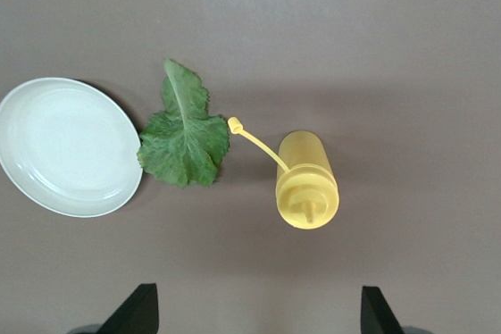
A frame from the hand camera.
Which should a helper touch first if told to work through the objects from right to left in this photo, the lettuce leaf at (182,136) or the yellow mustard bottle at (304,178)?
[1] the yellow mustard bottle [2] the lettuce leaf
[1]
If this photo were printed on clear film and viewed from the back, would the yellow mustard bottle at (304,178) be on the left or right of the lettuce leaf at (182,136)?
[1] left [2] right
[1]
